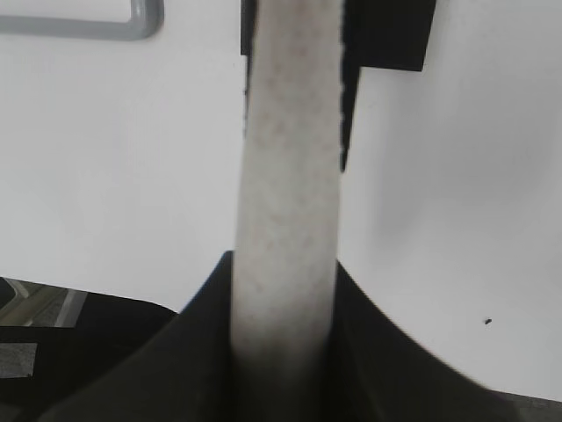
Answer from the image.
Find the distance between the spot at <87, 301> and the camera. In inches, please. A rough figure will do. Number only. 22
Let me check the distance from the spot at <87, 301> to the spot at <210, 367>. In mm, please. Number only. 549
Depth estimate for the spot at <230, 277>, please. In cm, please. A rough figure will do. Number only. 10
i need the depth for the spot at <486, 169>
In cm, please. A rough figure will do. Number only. 20
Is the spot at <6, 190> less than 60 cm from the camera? yes
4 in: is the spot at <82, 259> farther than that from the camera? yes
